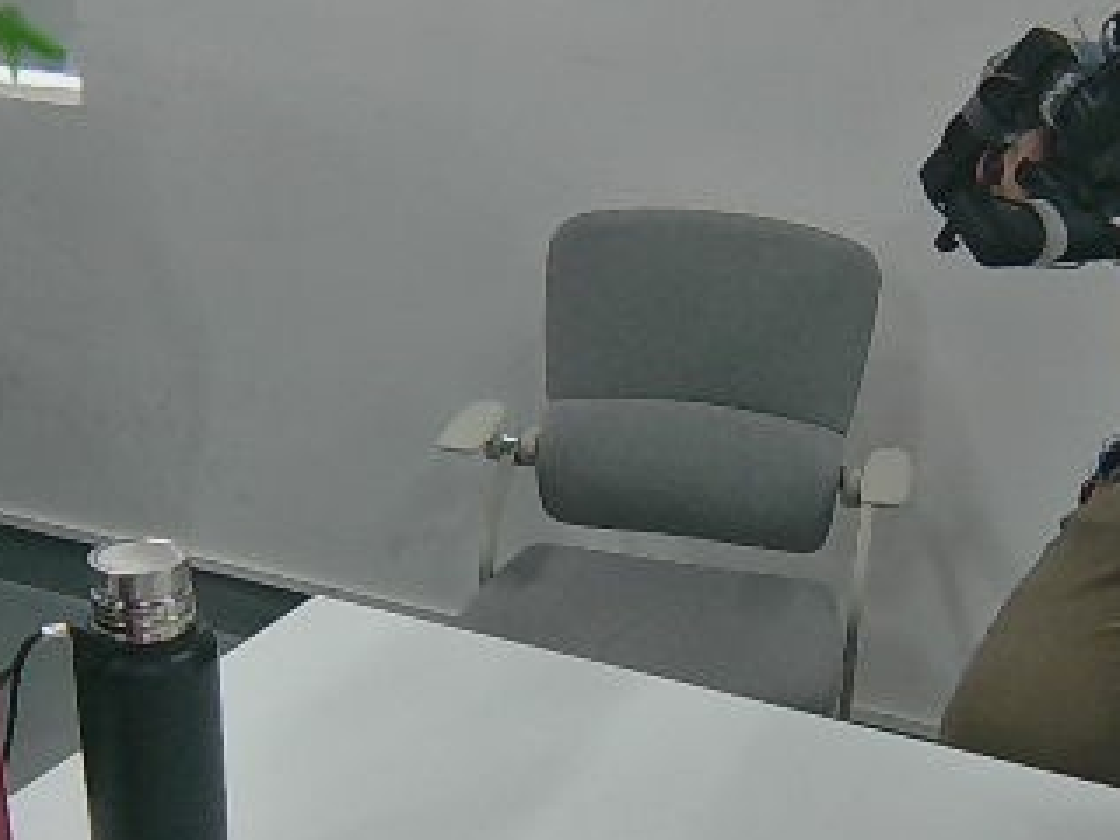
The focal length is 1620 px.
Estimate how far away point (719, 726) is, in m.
1.17
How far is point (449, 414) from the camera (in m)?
2.60
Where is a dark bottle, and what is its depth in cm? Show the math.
Position in the image: (145, 666)
Endpoints: (86, 757), (222, 744)
Size in the image = √((222 - 86)² + (757 - 744)²) = 137 px
True size ≈ 6.7 cm
Distance = focal length × true size / size in the image = 1620 × 6.7 / 137 = 79.2 cm
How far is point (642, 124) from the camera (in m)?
2.29
